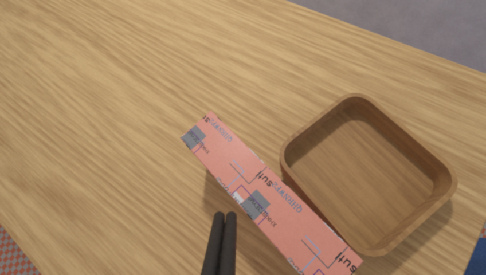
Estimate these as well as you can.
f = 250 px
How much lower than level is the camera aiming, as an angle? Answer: Around 67 deg.
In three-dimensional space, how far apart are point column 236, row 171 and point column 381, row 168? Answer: Around 7.2 inches.
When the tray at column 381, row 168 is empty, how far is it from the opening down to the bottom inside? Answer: Around 1.3 inches.
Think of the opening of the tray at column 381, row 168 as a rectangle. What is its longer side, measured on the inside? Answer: Around 5.4 inches.
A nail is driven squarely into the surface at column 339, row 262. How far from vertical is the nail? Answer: Around 0 deg.
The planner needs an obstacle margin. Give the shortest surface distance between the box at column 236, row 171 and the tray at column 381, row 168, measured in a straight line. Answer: Around 0.4 inches.
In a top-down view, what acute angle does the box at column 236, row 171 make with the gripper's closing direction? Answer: Around 48 deg.
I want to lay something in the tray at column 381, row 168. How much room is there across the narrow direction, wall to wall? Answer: Around 4.8 inches.
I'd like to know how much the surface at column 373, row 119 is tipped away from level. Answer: Around 90 deg.
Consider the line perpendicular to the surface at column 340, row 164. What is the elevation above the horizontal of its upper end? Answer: Around 90 deg.
